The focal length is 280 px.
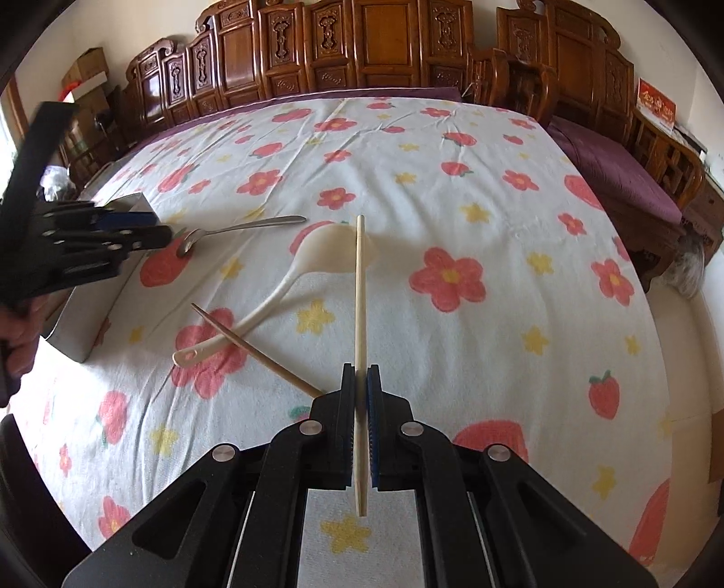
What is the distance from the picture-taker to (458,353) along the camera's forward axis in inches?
6.32

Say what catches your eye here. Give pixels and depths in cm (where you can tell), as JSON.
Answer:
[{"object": "purple-cushioned bench", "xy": [611, 172]}, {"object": "large tabletop", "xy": [453, 181], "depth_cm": 25.9}]

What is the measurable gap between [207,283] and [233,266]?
2.8cm

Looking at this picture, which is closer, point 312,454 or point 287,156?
point 312,454

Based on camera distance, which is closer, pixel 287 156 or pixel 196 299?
pixel 196 299

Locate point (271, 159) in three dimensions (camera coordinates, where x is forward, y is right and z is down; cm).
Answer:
(32.4, -11.9, -19.6)

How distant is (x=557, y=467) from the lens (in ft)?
0.37

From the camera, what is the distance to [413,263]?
0.664 feet

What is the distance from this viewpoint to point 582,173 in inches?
18.69

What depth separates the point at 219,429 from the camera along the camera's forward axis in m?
0.14

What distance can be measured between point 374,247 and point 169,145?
0.68 meters

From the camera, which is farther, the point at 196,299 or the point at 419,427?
the point at 196,299

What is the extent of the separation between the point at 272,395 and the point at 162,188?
0.41 meters

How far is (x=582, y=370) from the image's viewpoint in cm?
14.2

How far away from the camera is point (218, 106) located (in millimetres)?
1027

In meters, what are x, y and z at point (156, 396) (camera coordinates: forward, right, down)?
(0.158, -0.151, 0.068)

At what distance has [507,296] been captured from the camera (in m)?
0.18

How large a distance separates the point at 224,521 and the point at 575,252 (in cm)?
29.2
